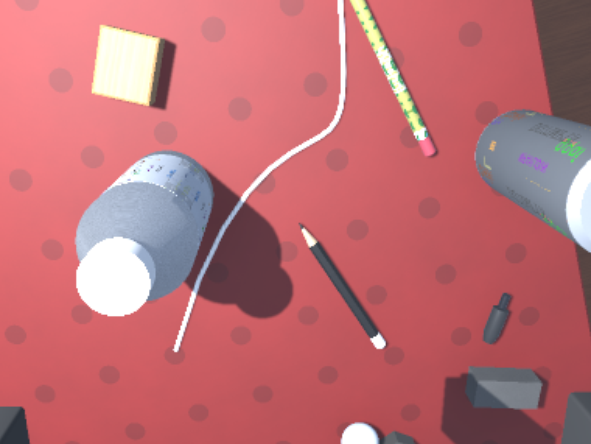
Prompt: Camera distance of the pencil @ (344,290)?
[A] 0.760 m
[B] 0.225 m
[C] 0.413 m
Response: [C]

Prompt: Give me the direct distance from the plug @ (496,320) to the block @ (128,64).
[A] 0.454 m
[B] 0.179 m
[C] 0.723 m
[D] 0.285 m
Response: [D]

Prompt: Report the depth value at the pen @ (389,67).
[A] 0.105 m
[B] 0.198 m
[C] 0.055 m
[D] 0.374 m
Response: [D]

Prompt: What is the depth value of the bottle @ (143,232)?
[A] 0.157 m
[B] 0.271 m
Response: [B]

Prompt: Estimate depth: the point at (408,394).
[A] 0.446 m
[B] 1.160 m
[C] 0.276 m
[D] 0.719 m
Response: [A]

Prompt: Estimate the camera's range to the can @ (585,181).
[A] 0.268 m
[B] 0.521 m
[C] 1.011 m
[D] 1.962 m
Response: [A]

